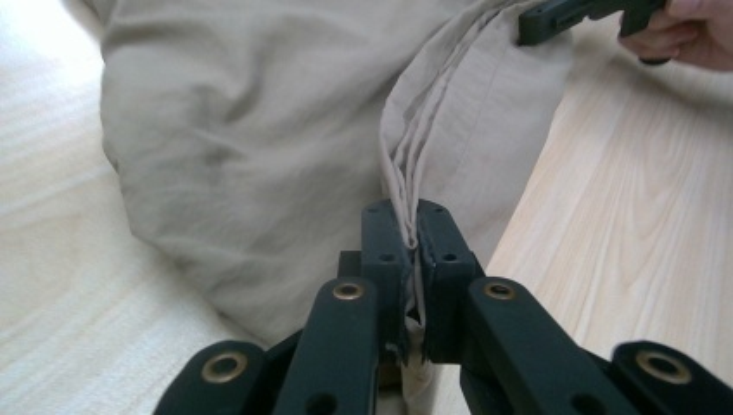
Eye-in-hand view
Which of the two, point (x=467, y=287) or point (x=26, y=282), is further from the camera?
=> point (x=26, y=282)
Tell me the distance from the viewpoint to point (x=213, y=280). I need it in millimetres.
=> 97 mm
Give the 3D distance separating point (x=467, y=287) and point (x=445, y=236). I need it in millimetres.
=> 18 mm
